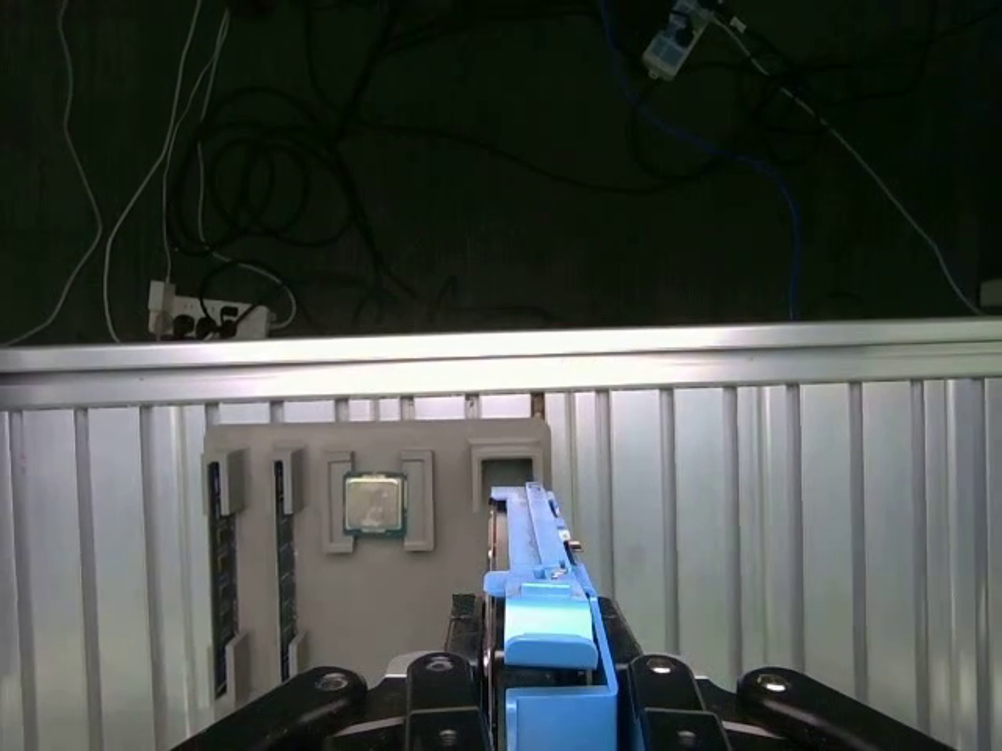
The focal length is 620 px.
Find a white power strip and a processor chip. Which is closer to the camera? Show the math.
White power strip: at (176, 313), depth ~ 117.3 cm
Processor chip: at (373, 496), depth ~ 36.0 cm
Depths: 36.0 < 117.3
Closer to the camera: processor chip
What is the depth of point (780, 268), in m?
1.231
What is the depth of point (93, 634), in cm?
37.7
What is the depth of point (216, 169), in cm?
120.1
